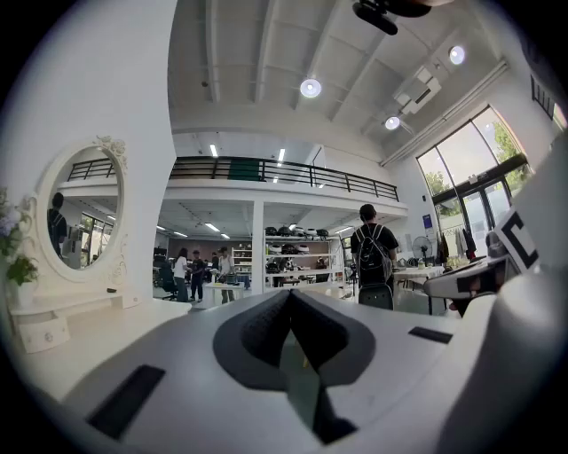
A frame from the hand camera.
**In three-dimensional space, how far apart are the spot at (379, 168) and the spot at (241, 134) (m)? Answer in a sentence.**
A straight line from the spot at (379, 168) to the spot at (241, 134) would be 5.32 m long.

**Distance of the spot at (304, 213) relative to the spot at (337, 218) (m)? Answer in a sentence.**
The straight-line distance between the spot at (337, 218) and the spot at (304, 213) is 1.26 m.

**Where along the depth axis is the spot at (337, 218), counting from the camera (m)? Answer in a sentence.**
Seen from the camera, the spot at (337, 218) lies at a depth of 4.35 m.

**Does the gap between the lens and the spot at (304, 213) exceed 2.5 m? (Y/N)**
Y

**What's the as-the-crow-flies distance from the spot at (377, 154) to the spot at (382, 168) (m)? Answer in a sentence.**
The straight-line distance between the spot at (377, 154) and the spot at (382, 168) is 0.61 m.

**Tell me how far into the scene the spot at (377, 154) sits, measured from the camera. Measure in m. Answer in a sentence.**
The distance from the camera to the spot at (377, 154) is 4.47 m.

